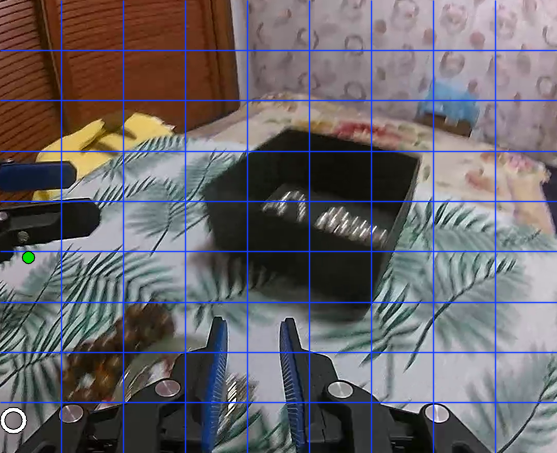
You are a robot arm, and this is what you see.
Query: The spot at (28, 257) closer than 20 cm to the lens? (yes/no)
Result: No
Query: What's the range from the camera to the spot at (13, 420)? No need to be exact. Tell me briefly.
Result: Close to 12 cm.
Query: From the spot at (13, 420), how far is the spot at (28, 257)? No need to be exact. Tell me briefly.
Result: About 18 cm apart.
